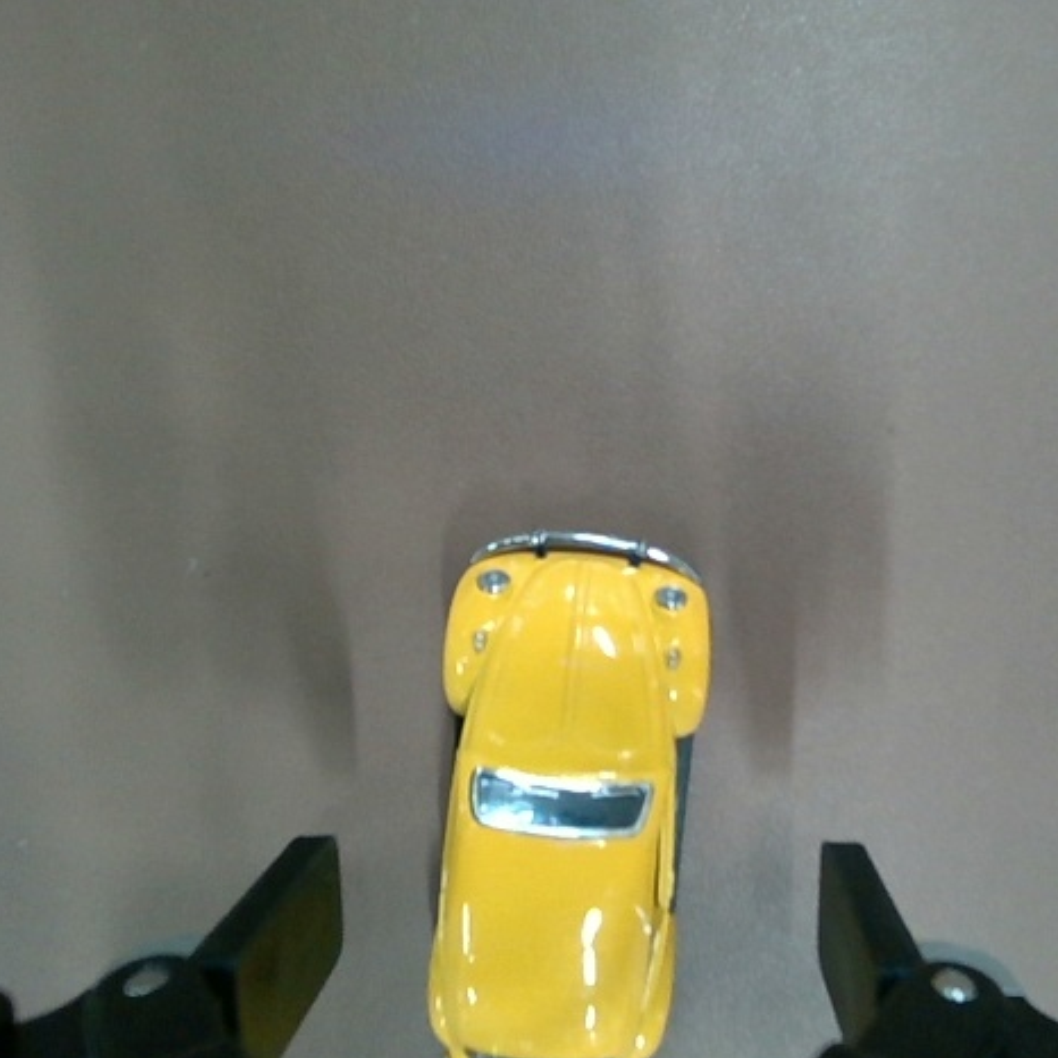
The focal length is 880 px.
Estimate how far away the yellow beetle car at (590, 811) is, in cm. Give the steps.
Physical span ≈ 4.0 cm
Edges: (448, 805), (682, 815)
Span in the image = √((682 - 448)² + (815 - 805)²) = 234 px
Distance from the camera = focal length × physical span / span in the image = 880 × 4.0 / 234 = 15.0 cm
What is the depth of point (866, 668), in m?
0.17
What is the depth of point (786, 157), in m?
0.16
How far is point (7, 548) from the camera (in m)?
0.16
